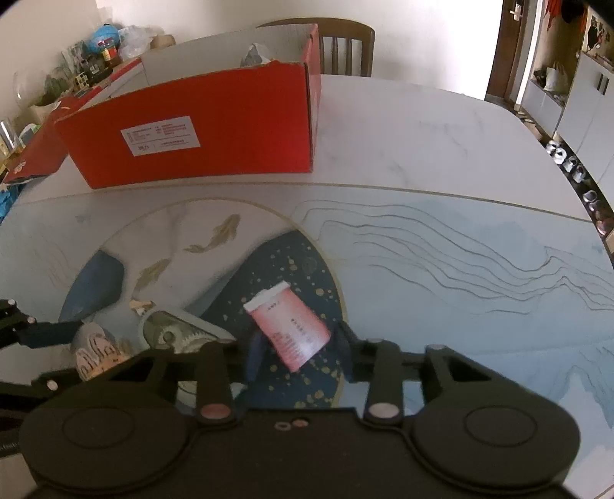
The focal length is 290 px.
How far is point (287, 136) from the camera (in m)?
0.217
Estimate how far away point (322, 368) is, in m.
0.158
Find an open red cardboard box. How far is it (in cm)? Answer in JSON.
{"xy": [215, 127], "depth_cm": 21.1}
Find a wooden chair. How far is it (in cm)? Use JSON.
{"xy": [349, 30], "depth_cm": 72.0}
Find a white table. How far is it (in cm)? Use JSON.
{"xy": [422, 127], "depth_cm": 29.5}
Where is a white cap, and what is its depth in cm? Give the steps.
Location: (267, 297)
Opposite edges: (244, 309), (286, 282)
Span in pixels = √((286 - 244)² + (309 - 282)²) = 50 px
Physical span ≈ 2.6 cm
Depth = focal length · physical span / span in pixels = 290 · 2.6 / 50 = 15.1 cm
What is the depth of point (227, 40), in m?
0.296
